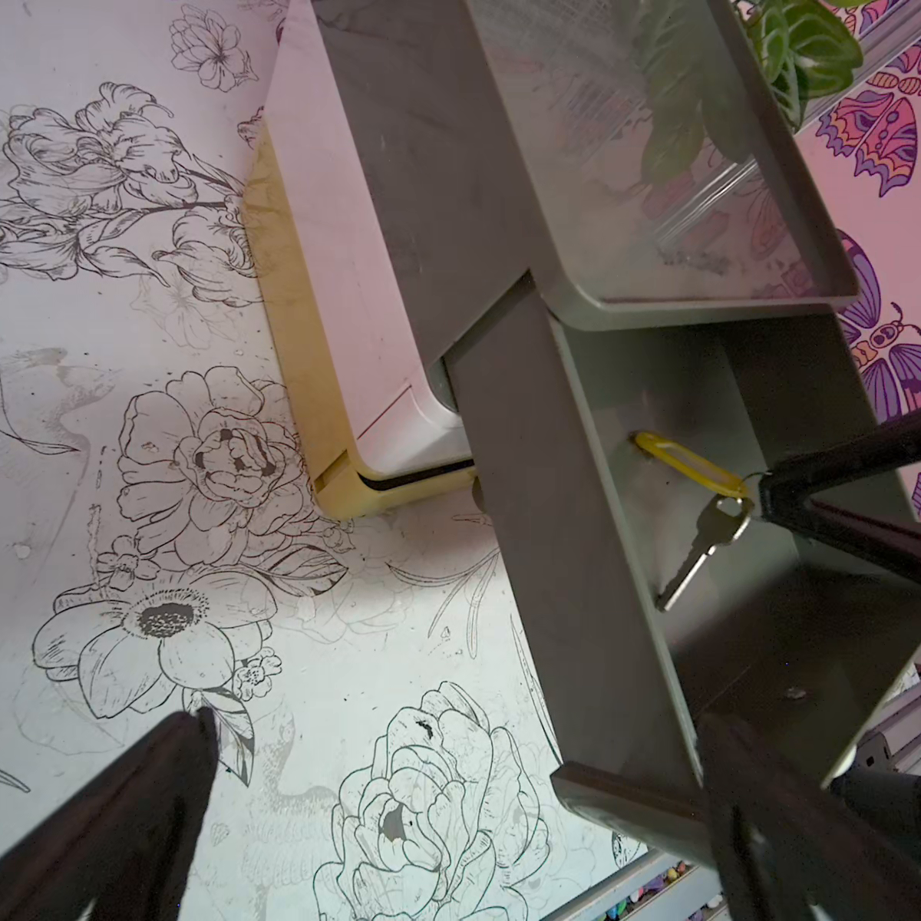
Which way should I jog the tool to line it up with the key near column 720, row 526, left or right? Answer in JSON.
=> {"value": "right"}
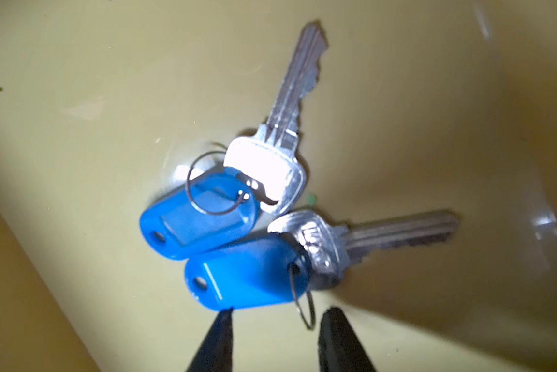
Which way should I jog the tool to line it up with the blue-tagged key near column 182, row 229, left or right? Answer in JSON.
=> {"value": "left"}
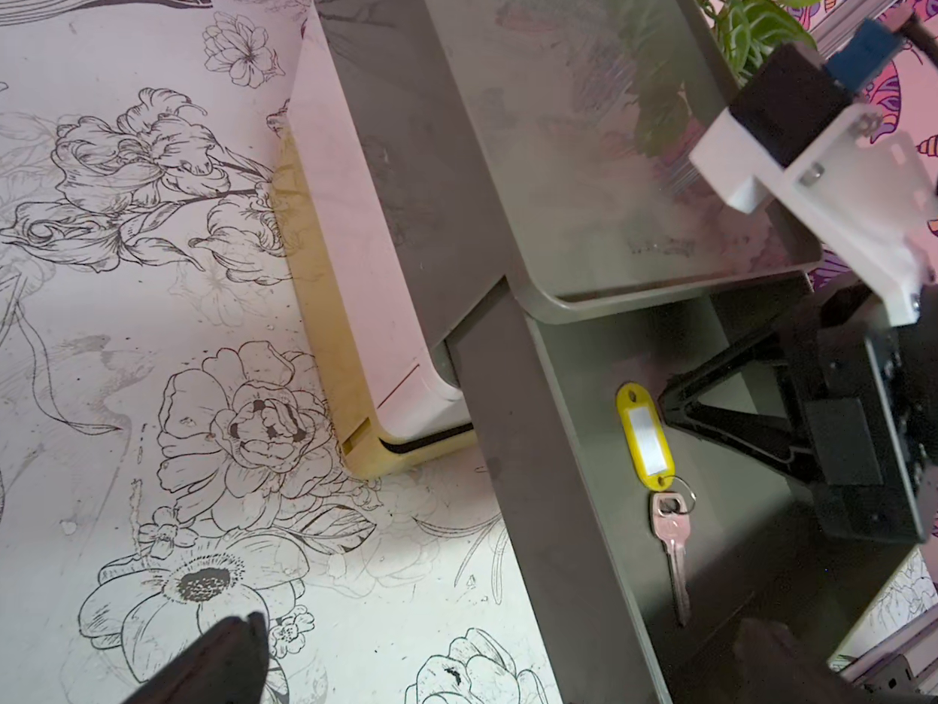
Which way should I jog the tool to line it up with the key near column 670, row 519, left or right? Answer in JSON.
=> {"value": "right"}
